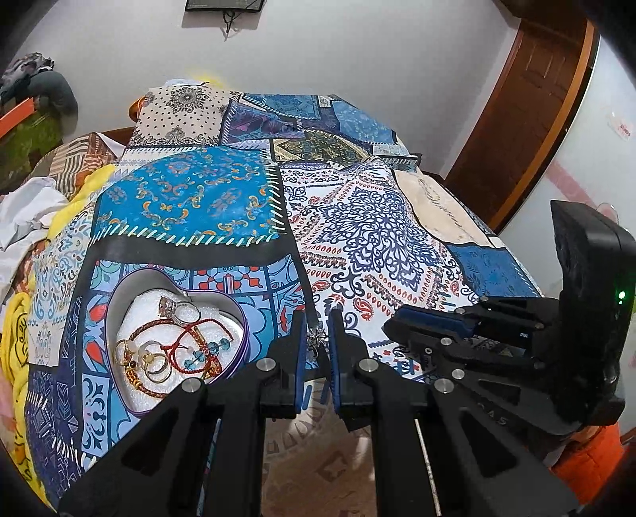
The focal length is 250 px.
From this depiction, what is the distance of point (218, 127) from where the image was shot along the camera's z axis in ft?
1.576

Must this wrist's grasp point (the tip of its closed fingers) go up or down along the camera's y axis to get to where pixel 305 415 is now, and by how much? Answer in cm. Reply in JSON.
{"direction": "down", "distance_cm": 4.8}

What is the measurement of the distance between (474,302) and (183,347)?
0.807ft

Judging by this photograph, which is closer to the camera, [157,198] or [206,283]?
[206,283]

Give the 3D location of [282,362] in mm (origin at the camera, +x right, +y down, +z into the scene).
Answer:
(-13, 39, 83)

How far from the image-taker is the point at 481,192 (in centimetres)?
161.6

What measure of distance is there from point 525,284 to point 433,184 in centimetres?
25.7

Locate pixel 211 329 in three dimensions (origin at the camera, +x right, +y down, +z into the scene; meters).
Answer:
(-0.069, 0.047, 0.142)

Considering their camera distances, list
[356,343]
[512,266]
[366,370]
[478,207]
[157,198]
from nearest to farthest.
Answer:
[366,370] < [356,343] < [157,198] < [512,266] < [478,207]

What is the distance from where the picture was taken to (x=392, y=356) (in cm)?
14.5

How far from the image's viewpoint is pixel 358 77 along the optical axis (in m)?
1.233

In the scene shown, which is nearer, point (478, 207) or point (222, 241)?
point (222, 241)

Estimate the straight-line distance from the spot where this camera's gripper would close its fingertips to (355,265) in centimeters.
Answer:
6.8

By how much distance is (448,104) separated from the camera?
1.497 metres

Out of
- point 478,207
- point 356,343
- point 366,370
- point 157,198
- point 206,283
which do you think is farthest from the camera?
point 478,207

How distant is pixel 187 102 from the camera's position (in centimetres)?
42.6

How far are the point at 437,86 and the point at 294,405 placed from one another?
2060mm

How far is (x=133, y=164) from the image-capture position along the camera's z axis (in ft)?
1.205

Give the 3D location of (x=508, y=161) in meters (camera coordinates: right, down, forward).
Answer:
(1.431, -0.718, 1.317)

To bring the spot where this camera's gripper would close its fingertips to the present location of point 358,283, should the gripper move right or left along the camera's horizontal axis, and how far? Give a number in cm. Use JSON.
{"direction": "right", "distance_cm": 3.0}

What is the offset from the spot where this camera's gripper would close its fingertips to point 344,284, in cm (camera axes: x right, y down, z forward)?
(1.8, -1.5, 4.2)

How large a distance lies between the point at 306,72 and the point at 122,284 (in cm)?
150.1

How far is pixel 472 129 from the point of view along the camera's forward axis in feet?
5.410

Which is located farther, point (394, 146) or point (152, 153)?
point (394, 146)

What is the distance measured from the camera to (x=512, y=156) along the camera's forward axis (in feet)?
4.188

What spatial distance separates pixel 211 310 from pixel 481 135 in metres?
2.299

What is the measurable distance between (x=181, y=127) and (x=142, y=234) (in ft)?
1.240
